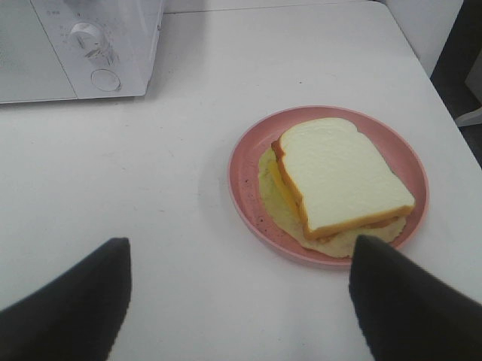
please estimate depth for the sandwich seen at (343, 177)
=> 37.4 centimeters
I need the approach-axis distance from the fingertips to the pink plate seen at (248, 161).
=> 31.4 centimeters
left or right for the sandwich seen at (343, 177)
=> right
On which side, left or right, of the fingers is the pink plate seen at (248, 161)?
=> right
